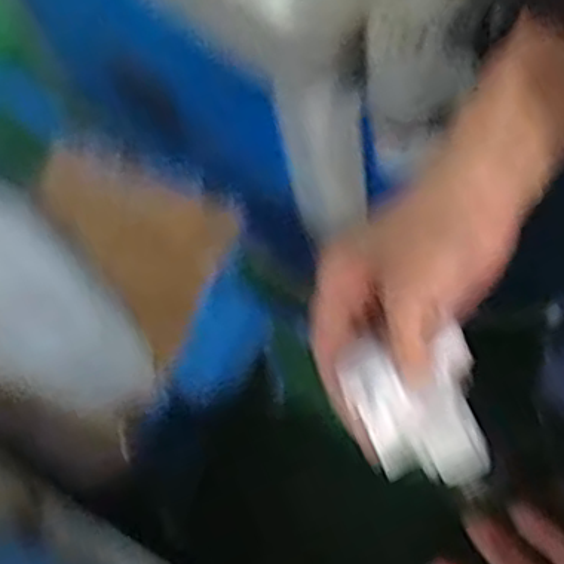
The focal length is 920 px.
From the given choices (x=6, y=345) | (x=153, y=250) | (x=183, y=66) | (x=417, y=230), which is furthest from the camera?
(x=183, y=66)

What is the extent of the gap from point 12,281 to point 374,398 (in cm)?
48.4

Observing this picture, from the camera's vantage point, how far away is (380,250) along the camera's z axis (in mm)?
447

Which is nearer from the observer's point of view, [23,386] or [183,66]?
[23,386]

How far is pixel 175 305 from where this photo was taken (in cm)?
107.2

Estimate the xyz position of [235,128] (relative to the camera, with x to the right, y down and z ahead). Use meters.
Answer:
(-0.068, -0.228, 1.402)

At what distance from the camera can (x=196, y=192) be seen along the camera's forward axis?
1.096 metres

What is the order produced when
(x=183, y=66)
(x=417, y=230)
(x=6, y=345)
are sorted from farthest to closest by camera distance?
(x=183, y=66)
(x=6, y=345)
(x=417, y=230)

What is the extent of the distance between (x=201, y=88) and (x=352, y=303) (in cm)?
97.2

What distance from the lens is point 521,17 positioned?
0.424 metres

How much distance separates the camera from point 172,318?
3.525ft

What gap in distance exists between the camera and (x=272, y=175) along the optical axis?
1.452 metres

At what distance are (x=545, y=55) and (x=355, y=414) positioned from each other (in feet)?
0.638

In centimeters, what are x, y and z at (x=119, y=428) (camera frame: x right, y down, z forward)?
(-17.7, 16.1, 101.7)

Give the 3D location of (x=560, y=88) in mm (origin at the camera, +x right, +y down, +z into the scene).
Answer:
(130, -90, 425)

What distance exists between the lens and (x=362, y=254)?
0.450 meters

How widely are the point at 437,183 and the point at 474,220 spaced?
0.025 meters

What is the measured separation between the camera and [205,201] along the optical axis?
3.579ft

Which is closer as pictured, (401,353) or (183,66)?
(401,353)

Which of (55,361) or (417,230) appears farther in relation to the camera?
(55,361)

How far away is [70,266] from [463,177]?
54.8 cm

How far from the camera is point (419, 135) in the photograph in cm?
74.0

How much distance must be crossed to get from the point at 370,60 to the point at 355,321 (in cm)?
36.2
